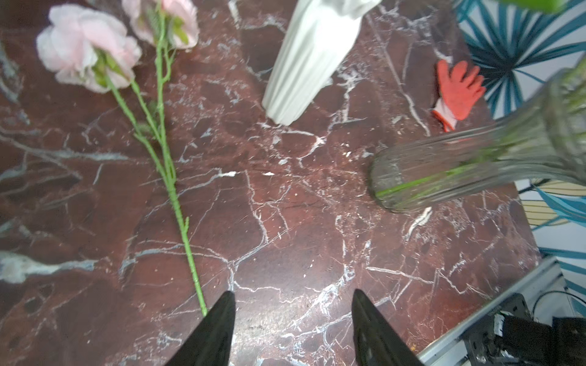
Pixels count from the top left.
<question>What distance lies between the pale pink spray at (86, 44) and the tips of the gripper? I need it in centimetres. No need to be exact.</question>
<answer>27 cm.</answer>
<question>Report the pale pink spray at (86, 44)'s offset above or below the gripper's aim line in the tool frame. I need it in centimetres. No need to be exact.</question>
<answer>11 cm up.</answer>
